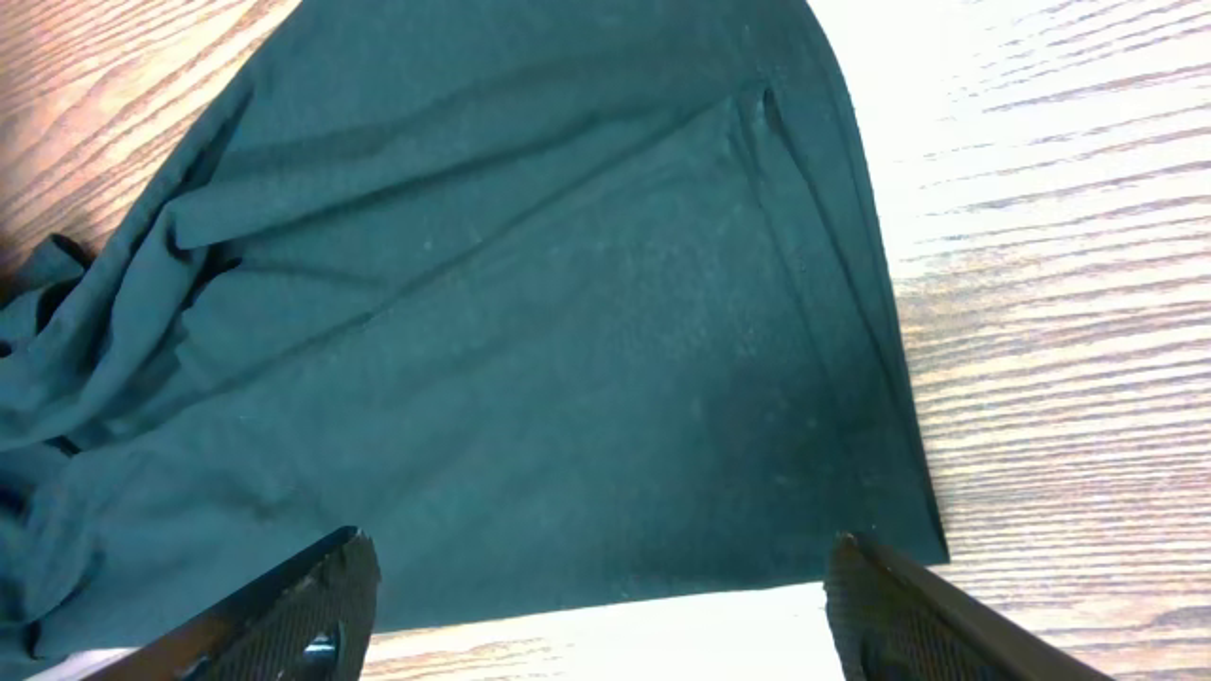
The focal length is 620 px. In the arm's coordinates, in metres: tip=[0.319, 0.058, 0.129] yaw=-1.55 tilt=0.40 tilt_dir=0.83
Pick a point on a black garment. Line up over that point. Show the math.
Black garment: pixel (477, 313)
Where the gripper would land: (714, 377)
Gap right in the picture ≈ -0.098 m
Gap up in the picture ≈ 0.020 m
Picture right, in the arm's axes = (cos(yaw), sin(yaw)) = (cos(-1.55), sin(-1.55)) = (0.021, -1.000)
Picture up, in the arm's axes = (-sin(yaw), cos(yaw)) = (1.000, 0.021)
Move = gap right × picture right + gap up × picture up = -0.098 × (0.021, -1.000) + 0.020 × (1.000, 0.021) = (0.018, 0.098) m
New position = tip + move = (0.319, 0.058) + (0.018, 0.098) = (0.337, 0.156) m
Distance to move = √(0.018² + 0.098²) = 0.100 m
Lined up before moving (within 0.02 m)? 0.100 ≥ 0.02, so no
